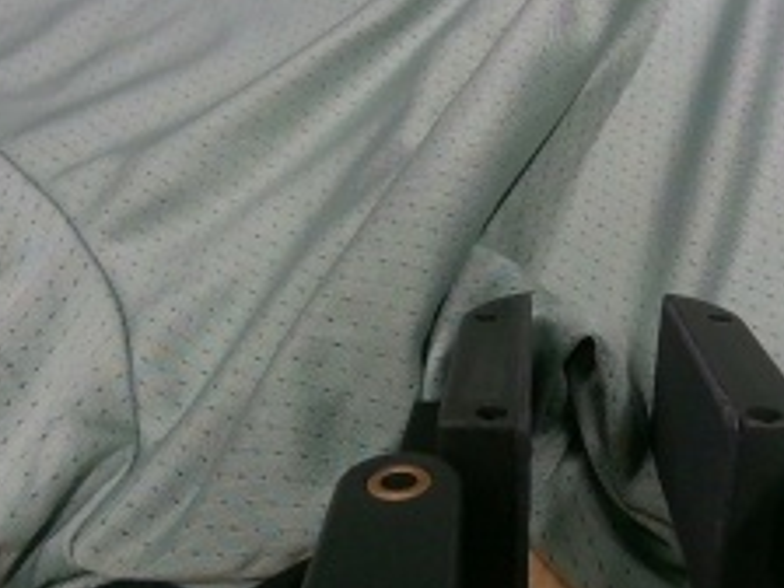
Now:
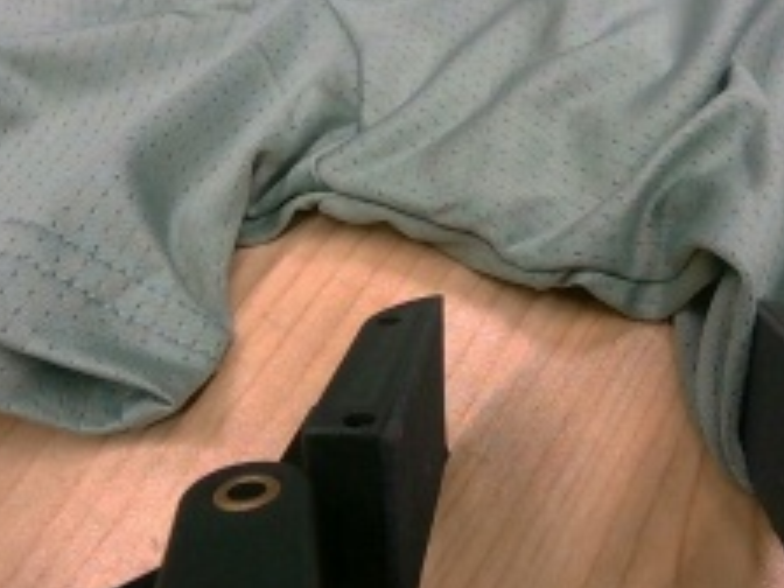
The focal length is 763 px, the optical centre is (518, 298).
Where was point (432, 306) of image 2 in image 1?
on the gripper
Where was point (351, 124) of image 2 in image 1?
[126, 447]
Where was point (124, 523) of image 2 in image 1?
out of view
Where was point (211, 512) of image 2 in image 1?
on the gripper
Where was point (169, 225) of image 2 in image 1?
out of view
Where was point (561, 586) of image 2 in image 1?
out of view
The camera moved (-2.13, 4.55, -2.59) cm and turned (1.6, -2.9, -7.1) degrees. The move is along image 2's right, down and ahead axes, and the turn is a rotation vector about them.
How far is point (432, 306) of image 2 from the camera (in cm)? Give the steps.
In image 1: it moves with the camera, so can't triangulate
Estimated depth: about 9.2 cm
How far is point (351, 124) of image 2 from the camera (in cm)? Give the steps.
In image 1: (126, 447)
Lens distortion: small
Without the rotation = (126, 447) rotated by (-1.6, 2.9, 7.1) degrees = (156, 419)
Shift in y = 419 - 124 = 295 px
Pixels from centre = 419 - 298 = 121 px
Depth = (focal length * move down - pixels from centre * move ahead) / shift = (763 * 4.55 - 121 * (-2.59)) / 295 = (3471.65 - (-313.39)) / 295 = 3785.04 / 295 = 12.8 cm
